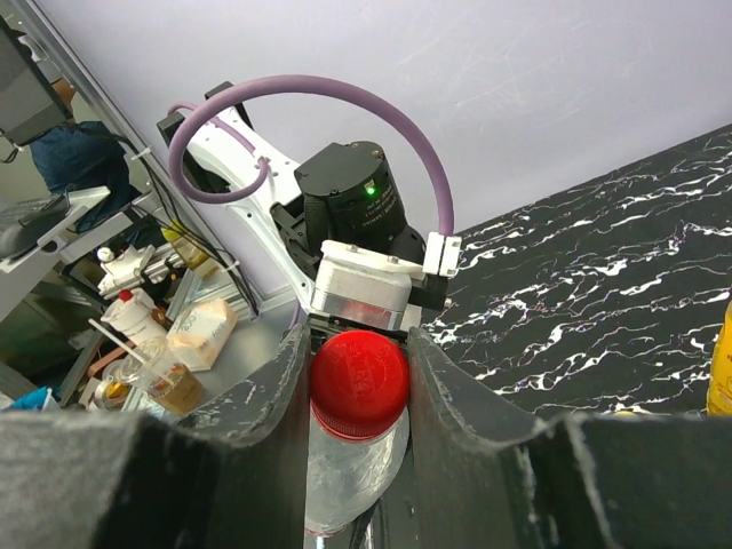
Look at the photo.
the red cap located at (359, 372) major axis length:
1.2 inches.
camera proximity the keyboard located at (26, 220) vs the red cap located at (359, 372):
The red cap.
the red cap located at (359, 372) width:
0.8 inches.
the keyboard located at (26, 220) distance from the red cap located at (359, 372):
27.3 inches.
